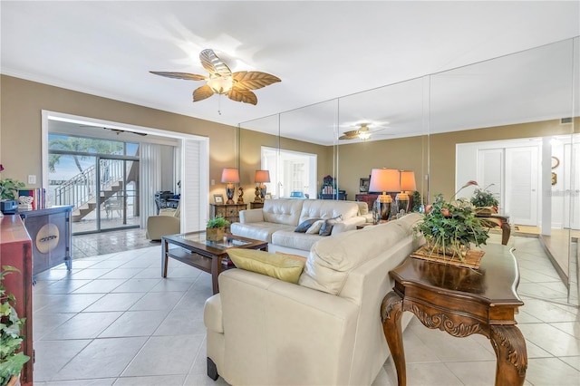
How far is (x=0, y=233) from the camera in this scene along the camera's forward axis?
138 centimetres

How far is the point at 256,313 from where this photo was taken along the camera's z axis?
4.20 feet

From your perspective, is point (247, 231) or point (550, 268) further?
point (247, 231)

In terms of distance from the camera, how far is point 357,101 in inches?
163

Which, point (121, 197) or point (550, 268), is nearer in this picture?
point (550, 268)

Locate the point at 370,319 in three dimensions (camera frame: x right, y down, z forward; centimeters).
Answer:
(40, 63, 127)

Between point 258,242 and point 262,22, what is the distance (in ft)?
7.41

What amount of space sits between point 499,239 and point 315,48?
10.8 ft

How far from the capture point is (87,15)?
215 centimetres

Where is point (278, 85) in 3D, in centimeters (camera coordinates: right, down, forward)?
(-16, -154, 367)

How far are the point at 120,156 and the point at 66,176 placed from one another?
3.96ft

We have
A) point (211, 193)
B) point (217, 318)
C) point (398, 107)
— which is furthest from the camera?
point (211, 193)

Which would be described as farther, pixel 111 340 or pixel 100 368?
pixel 111 340

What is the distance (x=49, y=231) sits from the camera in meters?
3.19

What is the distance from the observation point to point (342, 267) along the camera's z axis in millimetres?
1177

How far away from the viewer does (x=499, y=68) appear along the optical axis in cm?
303

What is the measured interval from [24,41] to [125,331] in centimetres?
295

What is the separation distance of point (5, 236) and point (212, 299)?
3.61ft

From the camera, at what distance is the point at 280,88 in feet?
12.4

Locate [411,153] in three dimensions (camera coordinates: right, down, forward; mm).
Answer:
(1958, -633, 4117)

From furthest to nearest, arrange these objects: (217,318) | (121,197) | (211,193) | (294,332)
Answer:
(121,197) > (211,193) > (217,318) > (294,332)

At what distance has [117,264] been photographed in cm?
376

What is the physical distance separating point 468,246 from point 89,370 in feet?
8.19
